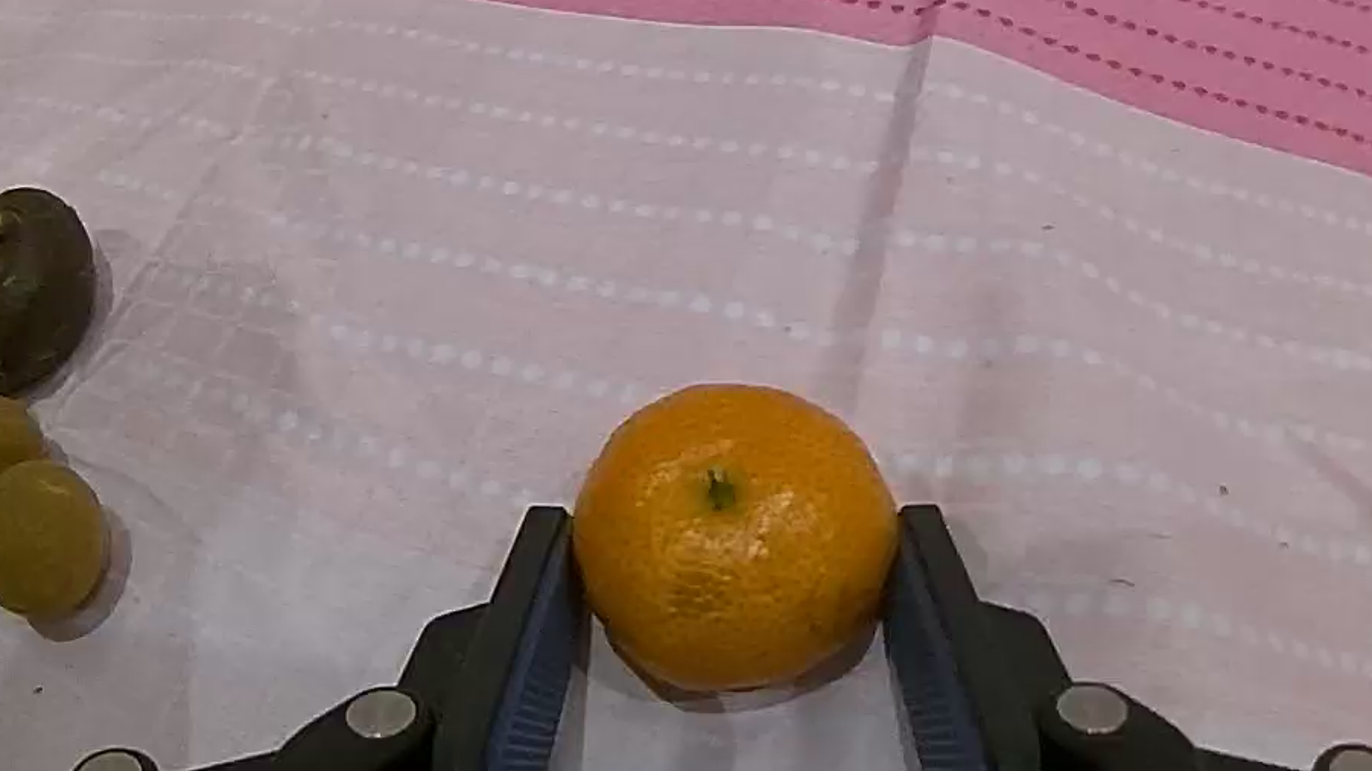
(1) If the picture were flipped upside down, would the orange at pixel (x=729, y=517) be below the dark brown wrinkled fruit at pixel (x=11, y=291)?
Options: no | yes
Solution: no
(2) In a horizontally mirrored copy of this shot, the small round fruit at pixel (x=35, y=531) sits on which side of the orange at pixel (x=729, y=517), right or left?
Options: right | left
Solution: right
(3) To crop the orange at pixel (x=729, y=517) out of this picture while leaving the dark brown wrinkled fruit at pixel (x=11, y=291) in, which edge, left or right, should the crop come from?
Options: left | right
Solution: right
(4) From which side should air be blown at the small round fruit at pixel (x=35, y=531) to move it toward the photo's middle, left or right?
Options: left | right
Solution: left
